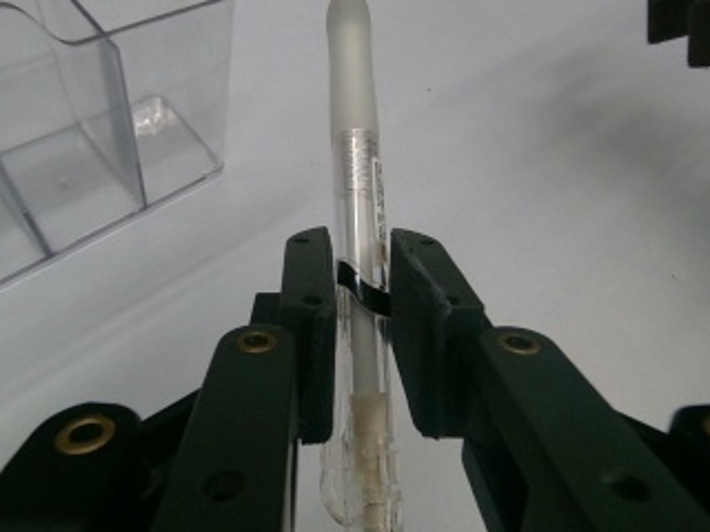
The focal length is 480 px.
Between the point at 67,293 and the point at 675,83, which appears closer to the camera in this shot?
the point at 67,293

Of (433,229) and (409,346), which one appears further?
(433,229)

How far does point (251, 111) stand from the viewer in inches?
9.52

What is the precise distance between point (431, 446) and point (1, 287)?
0.566ft

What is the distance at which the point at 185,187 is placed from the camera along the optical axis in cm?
21.1

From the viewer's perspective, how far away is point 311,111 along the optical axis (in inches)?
9.95

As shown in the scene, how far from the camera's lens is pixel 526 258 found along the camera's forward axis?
0.244m

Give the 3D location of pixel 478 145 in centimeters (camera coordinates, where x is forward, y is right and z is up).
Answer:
(27.4, 6.9, 6.8)

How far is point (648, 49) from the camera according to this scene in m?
0.379

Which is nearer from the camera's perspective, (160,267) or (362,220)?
(362,220)

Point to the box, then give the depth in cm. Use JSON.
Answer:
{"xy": [23, 142], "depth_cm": 13.2}

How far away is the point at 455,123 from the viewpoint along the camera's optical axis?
0.278 metres

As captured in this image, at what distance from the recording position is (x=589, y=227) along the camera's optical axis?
26.6cm

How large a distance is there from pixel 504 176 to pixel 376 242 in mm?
193

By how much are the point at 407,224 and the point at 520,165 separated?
0.088m

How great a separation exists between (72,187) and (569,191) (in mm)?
246

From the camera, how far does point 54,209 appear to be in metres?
0.161

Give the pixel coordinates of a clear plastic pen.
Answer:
[358, 167]

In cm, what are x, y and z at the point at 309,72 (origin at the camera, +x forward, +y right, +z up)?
(26.7, -2.6, 10.8)
